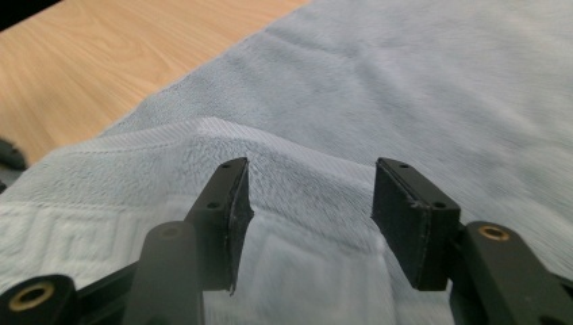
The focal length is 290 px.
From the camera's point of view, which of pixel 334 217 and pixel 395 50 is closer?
pixel 334 217

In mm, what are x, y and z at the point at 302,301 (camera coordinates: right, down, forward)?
(8, 66, 138)

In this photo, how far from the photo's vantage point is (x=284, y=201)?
0.547ft

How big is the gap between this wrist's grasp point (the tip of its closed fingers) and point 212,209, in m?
0.048

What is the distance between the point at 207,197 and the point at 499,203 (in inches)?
5.92

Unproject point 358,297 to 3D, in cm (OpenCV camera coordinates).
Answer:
(3.4, 6.2, 13.6)

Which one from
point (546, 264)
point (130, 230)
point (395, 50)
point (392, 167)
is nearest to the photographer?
point (392, 167)

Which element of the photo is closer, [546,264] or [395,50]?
[546,264]

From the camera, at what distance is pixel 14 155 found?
20.6 centimetres

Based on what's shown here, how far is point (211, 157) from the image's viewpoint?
0.614 feet

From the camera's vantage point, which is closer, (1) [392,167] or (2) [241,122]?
(1) [392,167]

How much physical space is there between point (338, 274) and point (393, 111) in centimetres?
11.3

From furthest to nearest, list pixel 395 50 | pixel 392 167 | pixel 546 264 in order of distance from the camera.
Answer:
1. pixel 395 50
2. pixel 546 264
3. pixel 392 167

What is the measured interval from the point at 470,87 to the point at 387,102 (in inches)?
2.23

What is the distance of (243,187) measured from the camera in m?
0.094

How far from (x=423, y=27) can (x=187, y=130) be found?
0.207 m

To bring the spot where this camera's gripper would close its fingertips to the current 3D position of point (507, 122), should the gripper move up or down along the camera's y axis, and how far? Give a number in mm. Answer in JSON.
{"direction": "up", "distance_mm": 31}

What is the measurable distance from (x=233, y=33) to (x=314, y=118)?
143 mm

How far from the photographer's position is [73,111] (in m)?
0.257

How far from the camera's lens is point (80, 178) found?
0.637ft

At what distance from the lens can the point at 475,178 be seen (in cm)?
16.1

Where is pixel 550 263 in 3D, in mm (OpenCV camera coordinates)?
(120, 46, 133)

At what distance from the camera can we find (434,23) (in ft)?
0.796

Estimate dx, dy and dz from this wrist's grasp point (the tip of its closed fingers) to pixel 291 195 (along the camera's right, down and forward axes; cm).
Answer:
(-0.6, 1.3, 5.5)

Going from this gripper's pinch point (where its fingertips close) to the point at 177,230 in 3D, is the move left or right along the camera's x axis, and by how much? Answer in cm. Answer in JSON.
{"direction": "left", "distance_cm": 3.4}

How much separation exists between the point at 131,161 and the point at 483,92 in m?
0.240

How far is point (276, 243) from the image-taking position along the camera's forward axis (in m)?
0.156
